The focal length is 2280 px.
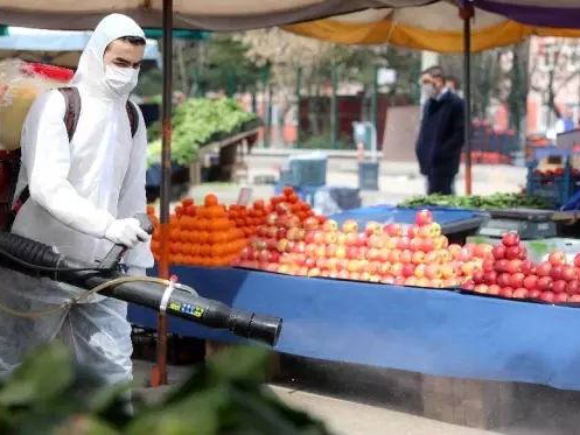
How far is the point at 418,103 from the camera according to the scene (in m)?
60.1

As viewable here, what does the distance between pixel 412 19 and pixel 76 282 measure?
14.5 m

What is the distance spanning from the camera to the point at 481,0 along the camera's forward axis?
51.4ft

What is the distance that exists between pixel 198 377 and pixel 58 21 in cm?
1212

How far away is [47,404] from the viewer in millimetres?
3069

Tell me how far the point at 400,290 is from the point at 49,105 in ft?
12.9

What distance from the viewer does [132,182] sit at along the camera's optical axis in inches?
375

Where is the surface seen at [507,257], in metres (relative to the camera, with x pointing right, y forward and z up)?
(1.17, 12.24, -0.21)

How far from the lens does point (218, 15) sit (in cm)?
1608

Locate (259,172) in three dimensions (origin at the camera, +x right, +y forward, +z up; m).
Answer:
(-0.72, 53.66, 1.07)

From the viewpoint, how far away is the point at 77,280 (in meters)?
8.30

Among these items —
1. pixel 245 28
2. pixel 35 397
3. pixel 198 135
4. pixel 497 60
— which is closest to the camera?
pixel 35 397

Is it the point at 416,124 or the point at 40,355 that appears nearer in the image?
the point at 40,355

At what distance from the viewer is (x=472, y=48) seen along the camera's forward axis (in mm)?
23154

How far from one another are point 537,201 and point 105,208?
416 inches

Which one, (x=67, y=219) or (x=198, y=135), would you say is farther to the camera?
(x=198, y=135)

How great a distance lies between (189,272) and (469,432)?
2869 mm

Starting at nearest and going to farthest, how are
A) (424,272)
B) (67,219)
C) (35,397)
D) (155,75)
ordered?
(35,397)
(67,219)
(424,272)
(155,75)

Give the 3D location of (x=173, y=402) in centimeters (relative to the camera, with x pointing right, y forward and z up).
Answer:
(-16, 304, -25)

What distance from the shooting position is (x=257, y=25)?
1608 centimetres

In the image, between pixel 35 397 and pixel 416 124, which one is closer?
pixel 35 397

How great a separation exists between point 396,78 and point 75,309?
57476 millimetres

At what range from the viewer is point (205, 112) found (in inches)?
1613
